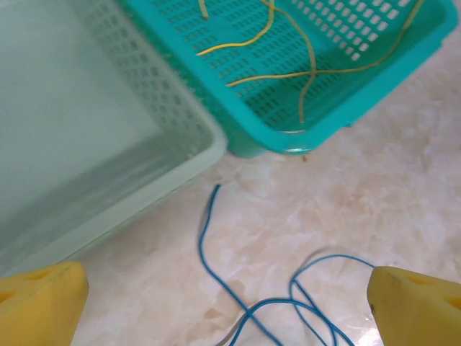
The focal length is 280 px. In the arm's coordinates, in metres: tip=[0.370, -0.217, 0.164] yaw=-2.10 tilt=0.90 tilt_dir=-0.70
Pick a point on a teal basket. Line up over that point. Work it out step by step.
Teal basket: at (351, 32)
Going straight down, the gripper lands at: (188, 293)
Gap right in the picture ≈ 0.166 m
Gap up in the picture ≈ 0.279 m
Picture right, in the arm's axes = (cos(yaw), sin(yaw)) = (cos(-2.10), sin(-2.10)) = (-0.505, -0.863)
Picture up, in the arm's axes = (-sin(yaw), cos(yaw)) = (0.863, -0.505)
Move = gap right · picture right + gap up · picture up = 0.166 · (-0.505, -0.863) + 0.279 · (0.863, -0.505) = (0.157, -0.284) m
Target = tip + move = (0.370, -0.217) + (0.157, -0.284) = (0.527, -0.501) m
Distance to move = √(0.157² + (-0.284)²) = 0.325 m
Lined up to begin with (within 0.02 m)? 0.325 ≥ 0.02, so no
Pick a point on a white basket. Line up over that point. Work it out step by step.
White basket: at (88, 155)
Going straight down, the gripper lands at: (188, 293)
Gap right in the picture ≈ -0.095 m
Gap up in the picture ≈ 0.110 m
Picture right, in the arm's axes = (cos(yaw), sin(yaw)) = (cos(-2.10), sin(-2.10)) = (-0.505, -0.863)
Picture up, in the arm's axes = (-sin(yaw), cos(yaw)) = (0.863, -0.505)
Move = gap right · picture right + gap up · picture up = -0.095 · (-0.505, -0.863) + 0.110 · (0.863, -0.505) = (0.143, 0.026) m
Target = tip + move = (0.370, -0.217) + (0.143, 0.026) = (0.513, -0.191) m
Distance to move = √(0.143² + 0.026²) = 0.145 m
Lined up to begin with (within 0.02 m)? 0.145 ≥ 0.02, so no
